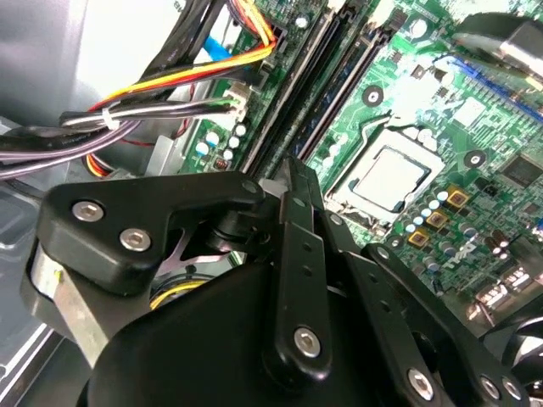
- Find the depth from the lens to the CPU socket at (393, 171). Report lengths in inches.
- Looks like 8.1 in.
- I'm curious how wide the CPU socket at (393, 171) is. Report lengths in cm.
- Best guess: 5.6 cm.
